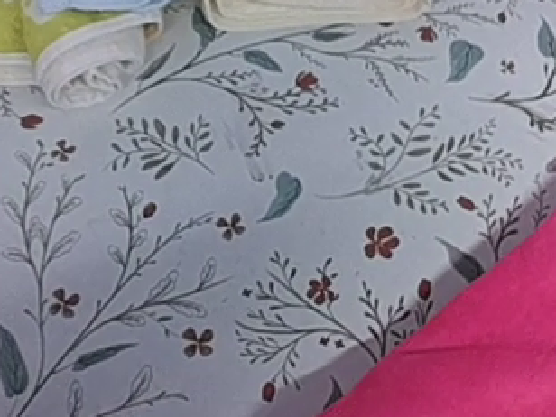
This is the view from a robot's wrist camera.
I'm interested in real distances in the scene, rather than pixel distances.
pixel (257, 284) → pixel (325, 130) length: 8.5 centimeters
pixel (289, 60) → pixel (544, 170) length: 14.6 centimeters
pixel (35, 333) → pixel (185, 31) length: 17.3 centimeters
